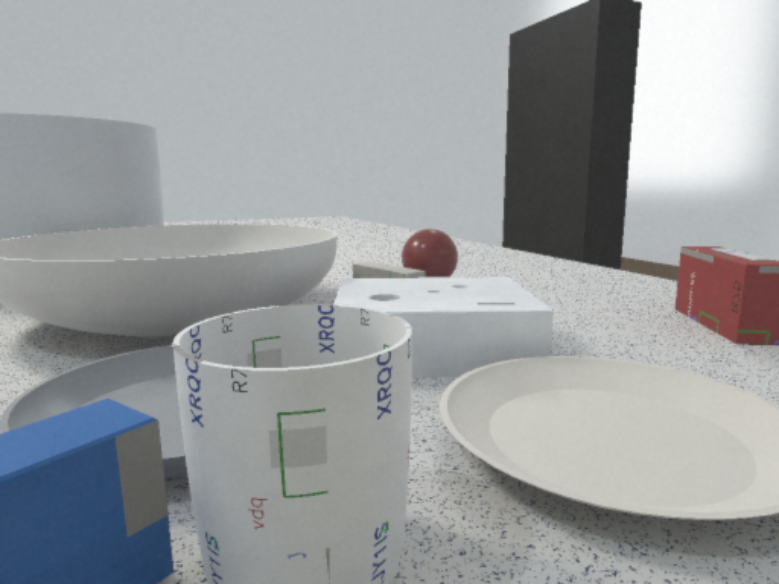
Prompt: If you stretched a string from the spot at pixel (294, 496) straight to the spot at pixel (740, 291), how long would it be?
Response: 12.9 inches

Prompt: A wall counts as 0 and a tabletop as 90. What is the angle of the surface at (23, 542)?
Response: 0 deg

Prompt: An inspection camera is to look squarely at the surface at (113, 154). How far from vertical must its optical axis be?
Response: 90 deg

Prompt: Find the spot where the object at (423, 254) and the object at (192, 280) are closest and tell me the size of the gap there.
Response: 3.4 inches

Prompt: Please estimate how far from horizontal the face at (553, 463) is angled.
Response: 0 deg

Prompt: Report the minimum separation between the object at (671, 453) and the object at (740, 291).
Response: 4.5 inches

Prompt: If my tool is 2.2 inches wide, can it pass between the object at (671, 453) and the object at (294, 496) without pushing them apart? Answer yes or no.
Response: no

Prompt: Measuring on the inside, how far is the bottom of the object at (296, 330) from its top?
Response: 2.4 inches

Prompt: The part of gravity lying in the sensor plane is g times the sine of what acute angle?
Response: 78 deg

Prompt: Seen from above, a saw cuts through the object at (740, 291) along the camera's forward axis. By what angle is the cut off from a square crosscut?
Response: 84 deg

